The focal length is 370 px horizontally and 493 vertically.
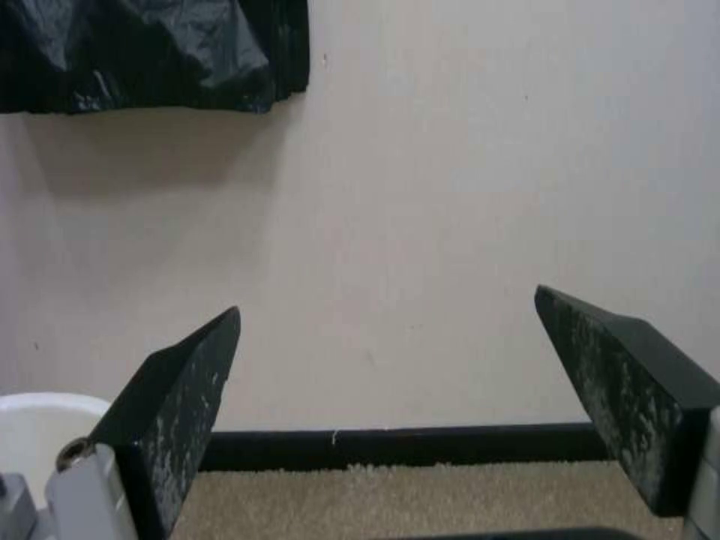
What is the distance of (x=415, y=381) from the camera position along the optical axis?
553mm

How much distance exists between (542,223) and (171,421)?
0.493m

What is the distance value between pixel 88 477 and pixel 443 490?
55.9 cm

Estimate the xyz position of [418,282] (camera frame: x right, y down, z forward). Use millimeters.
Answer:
(80, 11, 500)

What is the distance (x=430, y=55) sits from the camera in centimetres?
40.8

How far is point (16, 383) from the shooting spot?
1.690 feet

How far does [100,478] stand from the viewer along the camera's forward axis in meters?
0.067

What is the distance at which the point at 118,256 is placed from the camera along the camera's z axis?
0.465m

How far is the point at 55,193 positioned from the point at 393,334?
1.472 feet

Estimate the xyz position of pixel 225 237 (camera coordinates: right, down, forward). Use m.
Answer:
(-0.173, -0.033, 0.466)

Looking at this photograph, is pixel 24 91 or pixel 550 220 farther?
pixel 550 220

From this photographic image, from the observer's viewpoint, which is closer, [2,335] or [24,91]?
[24,91]

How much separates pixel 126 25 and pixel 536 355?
23.07 inches

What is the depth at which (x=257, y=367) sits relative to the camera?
0.529 metres

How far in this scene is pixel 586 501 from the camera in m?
0.532

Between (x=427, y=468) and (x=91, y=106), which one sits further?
(x=427, y=468)

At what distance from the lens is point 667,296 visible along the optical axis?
1.709ft
